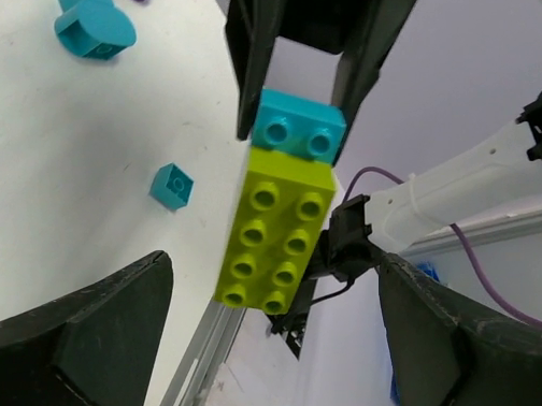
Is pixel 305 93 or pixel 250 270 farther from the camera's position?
pixel 305 93

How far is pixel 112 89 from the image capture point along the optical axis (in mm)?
407

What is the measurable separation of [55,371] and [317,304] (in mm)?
579

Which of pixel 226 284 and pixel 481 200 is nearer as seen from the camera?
pixel 226 284

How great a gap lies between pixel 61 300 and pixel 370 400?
2.335 feet

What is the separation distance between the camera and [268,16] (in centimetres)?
16.0

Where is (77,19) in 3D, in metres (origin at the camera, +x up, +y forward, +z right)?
(0.151, 0.356, -0.159)

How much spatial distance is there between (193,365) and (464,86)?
0.579 meters

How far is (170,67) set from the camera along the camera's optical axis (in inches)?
19.36

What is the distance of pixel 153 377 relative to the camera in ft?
1.163

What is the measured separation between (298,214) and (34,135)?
267 mm

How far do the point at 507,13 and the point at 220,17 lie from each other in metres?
0.411

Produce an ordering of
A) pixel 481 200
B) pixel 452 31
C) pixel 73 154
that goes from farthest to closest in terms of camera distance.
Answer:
pixel 452 31 → pixel 481 200 → pixel 73 154

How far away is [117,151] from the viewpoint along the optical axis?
391mm

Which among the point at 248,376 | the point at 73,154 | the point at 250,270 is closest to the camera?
the point at 250,270

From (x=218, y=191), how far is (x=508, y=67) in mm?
483

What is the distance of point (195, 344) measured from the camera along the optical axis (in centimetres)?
40.6

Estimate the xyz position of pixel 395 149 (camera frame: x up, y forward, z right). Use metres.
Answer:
(0.097, 0.763, 0.227)

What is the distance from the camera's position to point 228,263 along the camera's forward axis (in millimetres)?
161

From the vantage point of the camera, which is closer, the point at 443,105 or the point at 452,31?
the point at 452,31

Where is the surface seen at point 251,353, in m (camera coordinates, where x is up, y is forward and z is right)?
(-0.169, 0.467, -0.022)

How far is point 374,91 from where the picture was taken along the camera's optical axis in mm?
708

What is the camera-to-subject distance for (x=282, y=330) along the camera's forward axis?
0.531 metres
